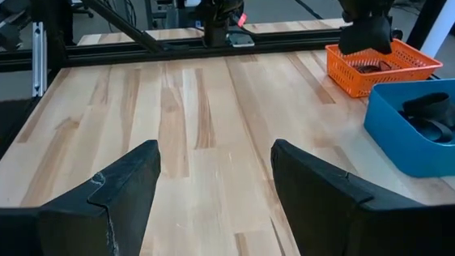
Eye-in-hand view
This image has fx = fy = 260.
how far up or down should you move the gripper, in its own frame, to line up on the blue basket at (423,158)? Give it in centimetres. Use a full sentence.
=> The TCP, moving up or down in gripper coordinates to center on the blue basket at (423,158), needs to go 10.6 cm down.
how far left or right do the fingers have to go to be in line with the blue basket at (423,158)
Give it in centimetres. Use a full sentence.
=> Seen from the wrist camera, the blue basket at (423,158) is offset from the fingertips by 25.7 cm to the right.
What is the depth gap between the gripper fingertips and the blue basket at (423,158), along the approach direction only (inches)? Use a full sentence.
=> The approach-axis offset between the TCP and the blue basket at (423,158) is 6.6 in.
